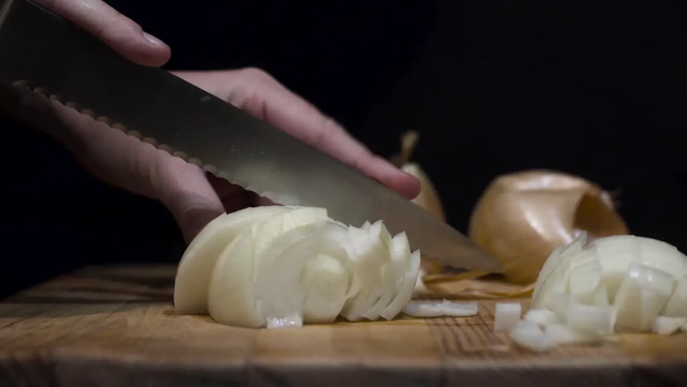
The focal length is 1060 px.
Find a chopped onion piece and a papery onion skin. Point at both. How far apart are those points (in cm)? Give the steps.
Chopped onion piece: at (641, 298), depth ≈ 33.4 cm
Papery onion skin: at (539, 218), depth ≈ 47.2 cm
Gap in the image plane ≈ 2.3 cm
Depth gap = 47.2 − 33.4 = 13.8 cm
Total distance = √(gap in the image plane² + depth gap²) = √(2.3² + 13.8²) = 14.0 cm
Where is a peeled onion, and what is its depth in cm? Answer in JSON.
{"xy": [294, 270], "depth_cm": 35.2}
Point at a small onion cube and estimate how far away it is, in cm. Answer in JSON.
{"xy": [531, 337], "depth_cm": 31.7}
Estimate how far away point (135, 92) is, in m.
0.39
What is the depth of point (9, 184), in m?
0.49
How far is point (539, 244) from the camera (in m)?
0.47
